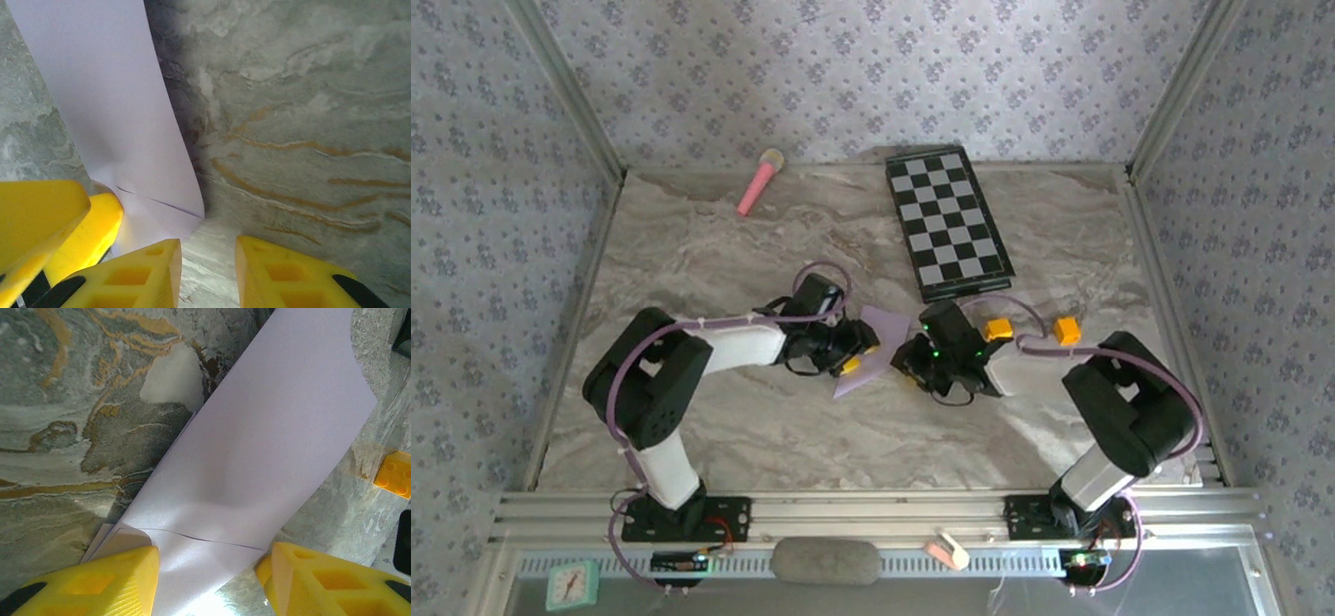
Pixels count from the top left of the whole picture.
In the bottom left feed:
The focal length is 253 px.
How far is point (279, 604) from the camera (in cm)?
8.3
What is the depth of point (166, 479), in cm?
8.0
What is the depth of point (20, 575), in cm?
6.4
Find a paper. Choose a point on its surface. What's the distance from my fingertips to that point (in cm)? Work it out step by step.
Where the fingertips would meet: pixel (212, 556), depth: about 9.3 cm
Paper: pixel (269, 436), depth: about 10.1 cm
Ahead = object depth - fingertip depth = 10.1 - 9.3 = 0.8 cm
Right of the fingertips: about 2.3 cm
Down from the fingertips: about -4.5 cm
Straight-line distance = sqrt(ahead^2 + right^2 + down^2) = sqrt(0.8^2 + 2.3^2 + (-4.5)^2) = 5.1 cm
